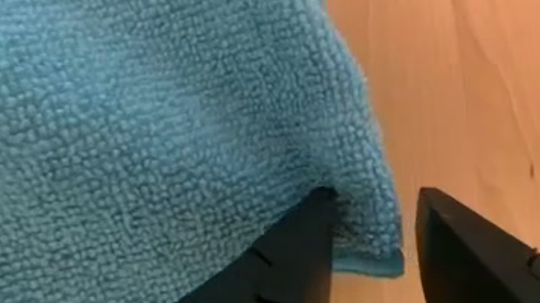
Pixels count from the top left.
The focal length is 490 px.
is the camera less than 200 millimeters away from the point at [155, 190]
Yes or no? Yes
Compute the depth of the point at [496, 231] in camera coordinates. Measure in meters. About 0.077 meters
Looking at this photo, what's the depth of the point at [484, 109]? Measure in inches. About 5.4 inches
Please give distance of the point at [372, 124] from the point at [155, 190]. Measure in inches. About 1.8 inches
